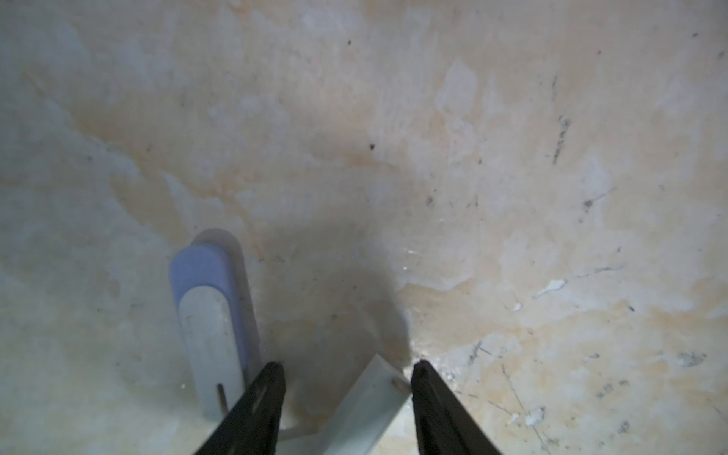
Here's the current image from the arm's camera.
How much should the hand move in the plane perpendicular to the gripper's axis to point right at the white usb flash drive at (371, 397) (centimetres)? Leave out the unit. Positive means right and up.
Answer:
(0.6, -0.7)
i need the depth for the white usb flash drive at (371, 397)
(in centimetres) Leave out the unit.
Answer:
9.4
